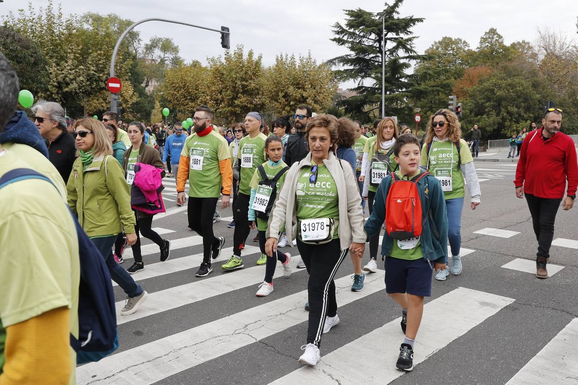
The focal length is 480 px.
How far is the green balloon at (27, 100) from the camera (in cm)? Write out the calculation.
Edge pixels: (25, 89), (25, 108)
Physical span ≈ 20.0 cm
Span in the image = 108 - 89 = 19 px
Distance from the camera = focal length · physical span / span in the image = 480 · 20.0 / 19 = 505.3 cm
